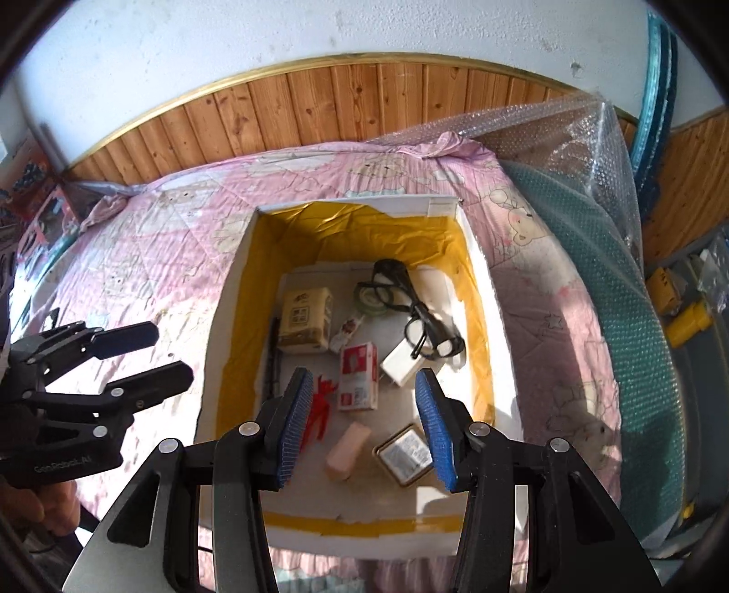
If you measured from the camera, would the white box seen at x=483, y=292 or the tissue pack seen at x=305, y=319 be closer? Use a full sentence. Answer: Comparing the white box seen at x=483, y=292 and the tissue pack seen at x=305, y=319, the smaller distance from the camera belongs to the white box.
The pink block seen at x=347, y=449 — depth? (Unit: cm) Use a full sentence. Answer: From the lens, the pink block seen at x=347, y=449 is about 22.1 cm away.
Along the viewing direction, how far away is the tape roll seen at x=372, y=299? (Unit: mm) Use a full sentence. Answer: The tape roll seen at x=372, y=299 has a depth from the camera of 331 mm.
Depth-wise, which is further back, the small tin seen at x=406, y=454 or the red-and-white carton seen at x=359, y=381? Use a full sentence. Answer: Of the small tin seen at x=406, y=454 and the red-and-white carton seen at x=359, y=381, the more distant from the viewpoint is the red-and-white carton.
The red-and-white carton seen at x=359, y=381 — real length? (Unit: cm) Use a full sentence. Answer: The maximum extent of the red-and-white carton seen at x=359, y=381 is roughly 6.7 cm.
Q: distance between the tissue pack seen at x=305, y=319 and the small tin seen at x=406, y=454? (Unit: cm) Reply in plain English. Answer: Straight-line distance, the tissue pack seen at x=305, y=319 to the small tin seen at x=406, y=454: 17.3 cm.
